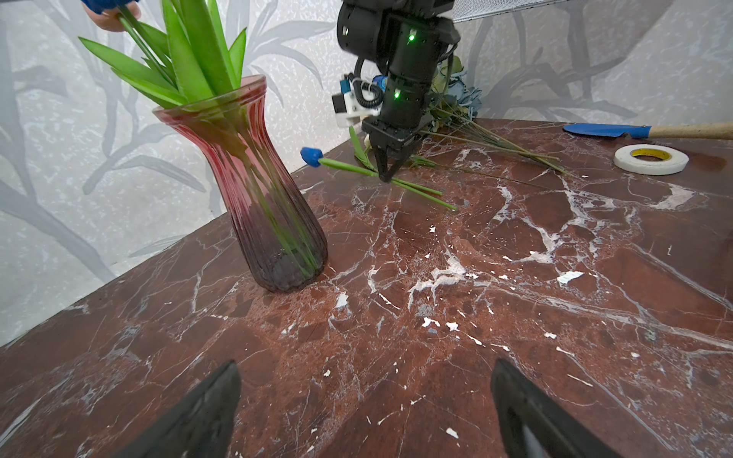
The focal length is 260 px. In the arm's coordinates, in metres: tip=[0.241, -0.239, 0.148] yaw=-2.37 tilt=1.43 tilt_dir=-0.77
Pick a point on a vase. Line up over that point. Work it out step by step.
Vase: at (281, 237)
Where the gripper would land: below the picture
Offset right in the picture ~ -0.107 m
Offset up in the picture ~ 0.186 m
Picture right, in the arm's axes = (cos(yaw), sin(yaw)) = (cos(-2.37), sin(-2.37)) = (-0.717, -0.697)
Picture up, in the arm's axes = (-sin(yaw), cos(yaw)) = (0.697, -0.717)
Move = offset right * picture right + offset up * picture up = -0.107 * (-0.717, -0.697) + 0.186 * (0.697, -0.717) = (0.206, -0.059) m
Target = tip + move = (0.241, -0.239) + (0.206, -0.059) = (0.447, -0.298) m
Distance to move = sqrt(0.206**2 + (-0.059)**2) = 0.214 m
Already lined up (within 0.02 m)? 0.214 >= 0.02, so no
